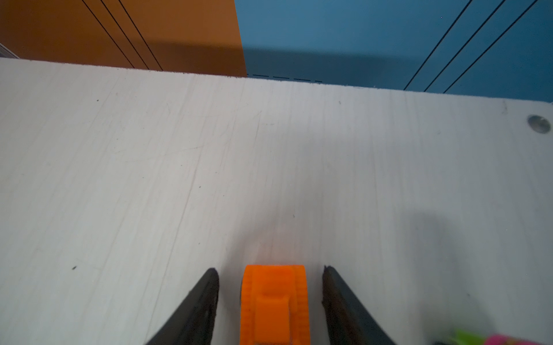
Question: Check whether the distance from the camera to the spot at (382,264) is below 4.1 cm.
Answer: No

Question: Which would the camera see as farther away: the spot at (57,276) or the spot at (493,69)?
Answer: spot at (493,69)

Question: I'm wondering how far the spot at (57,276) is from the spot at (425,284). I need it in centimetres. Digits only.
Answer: 19.3

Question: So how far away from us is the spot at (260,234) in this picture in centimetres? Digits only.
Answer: 10.9

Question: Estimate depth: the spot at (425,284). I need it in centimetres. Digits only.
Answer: 9.6

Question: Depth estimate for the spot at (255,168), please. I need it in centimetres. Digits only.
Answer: 12.4

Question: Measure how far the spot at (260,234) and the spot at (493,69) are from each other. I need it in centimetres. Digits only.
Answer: 47.1

